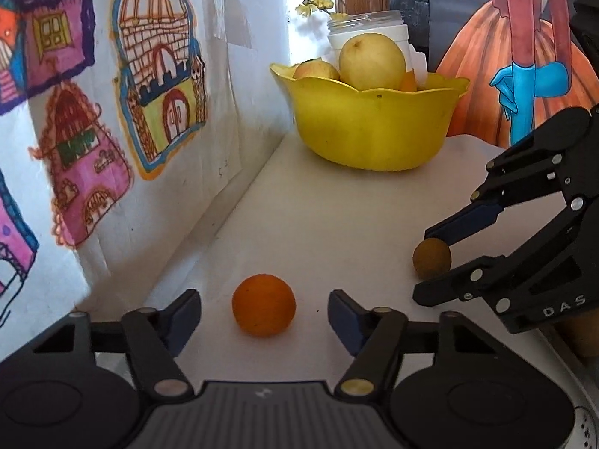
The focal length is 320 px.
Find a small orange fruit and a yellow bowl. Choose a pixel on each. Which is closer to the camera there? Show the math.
Small orange fruit: pixel (264, 305), depth: about 15.2 cm
Yellow bowl: pixel (381, 129), depth: about 25.3 cm
Comparison: 15.2 < 25.3
Closer: small orange fruit
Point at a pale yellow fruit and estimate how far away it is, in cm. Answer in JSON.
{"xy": [371, 60], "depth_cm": 20.8}
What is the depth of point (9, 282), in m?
0.075
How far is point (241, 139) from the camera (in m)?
0.275
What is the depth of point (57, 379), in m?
0.053
